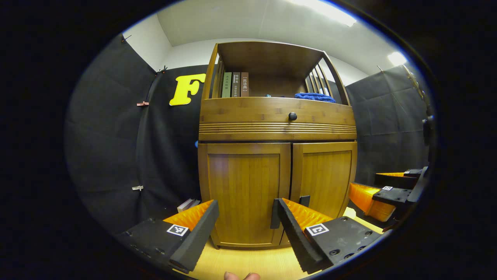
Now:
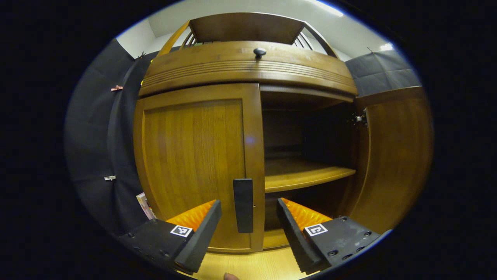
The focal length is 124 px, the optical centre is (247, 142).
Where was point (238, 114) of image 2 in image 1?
[277, 163]
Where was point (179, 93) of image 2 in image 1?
[238, 146]
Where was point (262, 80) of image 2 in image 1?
[292, 140]
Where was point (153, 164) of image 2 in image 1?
[216, 190]
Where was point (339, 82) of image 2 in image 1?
[344, 132]
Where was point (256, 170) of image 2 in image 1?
[284, 193]
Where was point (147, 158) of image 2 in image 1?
[211, 186]
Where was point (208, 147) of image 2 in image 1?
[258, 181]
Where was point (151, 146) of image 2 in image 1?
[216, 178]
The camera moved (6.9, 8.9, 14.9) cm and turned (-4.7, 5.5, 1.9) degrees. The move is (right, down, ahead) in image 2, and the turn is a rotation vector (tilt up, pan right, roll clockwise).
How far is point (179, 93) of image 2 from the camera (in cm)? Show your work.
In image 1: (238, 146)
Lens distortion: too large to triangulate
Depth by eye ~ 19.0 cm
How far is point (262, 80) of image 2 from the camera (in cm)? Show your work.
In image 1: (292, 140)
Lens distortion: too large to triangulate
Depth by eye ~ 20.2 cm
